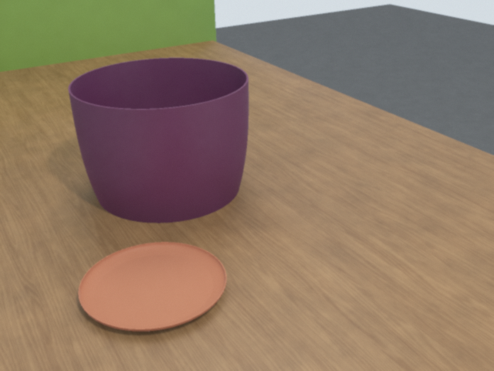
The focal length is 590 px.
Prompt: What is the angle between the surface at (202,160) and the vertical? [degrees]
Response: 5

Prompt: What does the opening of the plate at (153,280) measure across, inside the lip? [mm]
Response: 165

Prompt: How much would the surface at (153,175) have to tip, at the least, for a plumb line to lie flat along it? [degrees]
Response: 5

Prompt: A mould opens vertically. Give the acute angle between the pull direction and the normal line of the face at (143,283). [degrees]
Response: 0

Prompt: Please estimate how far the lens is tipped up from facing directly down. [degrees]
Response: 64

